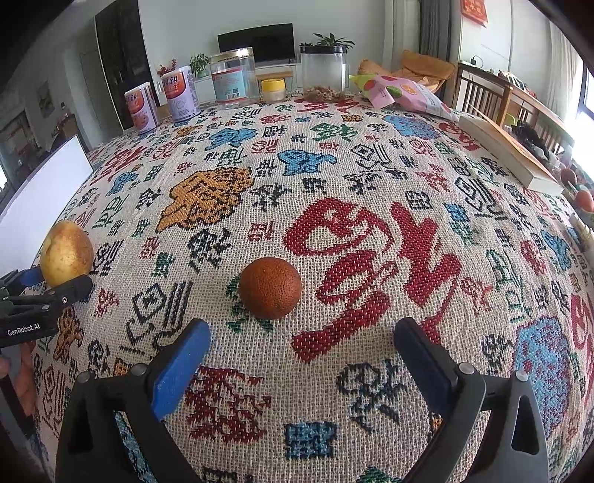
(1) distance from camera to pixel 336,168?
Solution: ~20.4 centimetres
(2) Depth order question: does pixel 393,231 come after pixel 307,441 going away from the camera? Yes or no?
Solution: yes
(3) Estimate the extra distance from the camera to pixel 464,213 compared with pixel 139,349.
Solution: ~5.5 centimetres
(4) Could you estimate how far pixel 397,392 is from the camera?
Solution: ~8.9 centimetres
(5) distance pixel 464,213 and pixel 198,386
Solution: ~23.3 centimetres
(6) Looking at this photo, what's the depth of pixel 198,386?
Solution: ~9.6 centimetres
